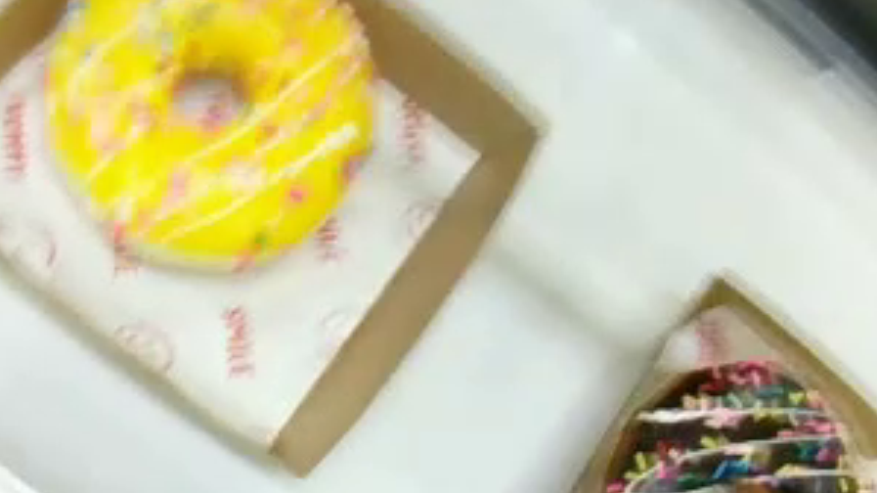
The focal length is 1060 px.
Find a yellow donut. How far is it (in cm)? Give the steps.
Position in the image: (192, 192)
Endpoints: (48, 102), (371, 102)
Size in the image = 371 - 48 = 323 px
Physical size ~ 8.9 cm
Depth = focal length * physical size / size in the image = 1060 * 8.9 / 323 = 29.2 cm
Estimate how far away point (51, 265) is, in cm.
29.4
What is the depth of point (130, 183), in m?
0.275
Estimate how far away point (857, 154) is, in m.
0.374
